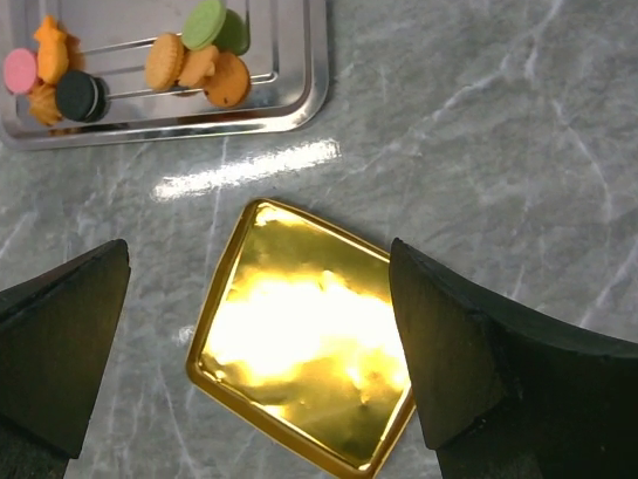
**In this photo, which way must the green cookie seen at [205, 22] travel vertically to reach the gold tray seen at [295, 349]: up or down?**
Down.

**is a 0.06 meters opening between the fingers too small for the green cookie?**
No.

